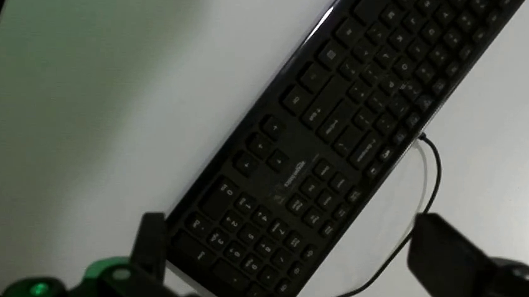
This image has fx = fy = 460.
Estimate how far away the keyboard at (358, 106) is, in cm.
41.6
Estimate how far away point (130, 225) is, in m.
0.380
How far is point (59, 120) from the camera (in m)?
0.352
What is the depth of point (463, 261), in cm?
12.8
